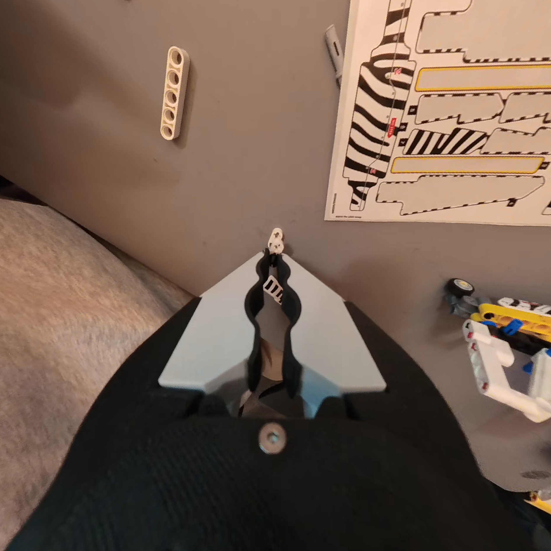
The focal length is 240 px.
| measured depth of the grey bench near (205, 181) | 15 centimeters |
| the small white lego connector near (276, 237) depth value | 16 centimeters |
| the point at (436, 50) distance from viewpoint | 10 centimeters |
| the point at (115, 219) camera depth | 17 centimeters |
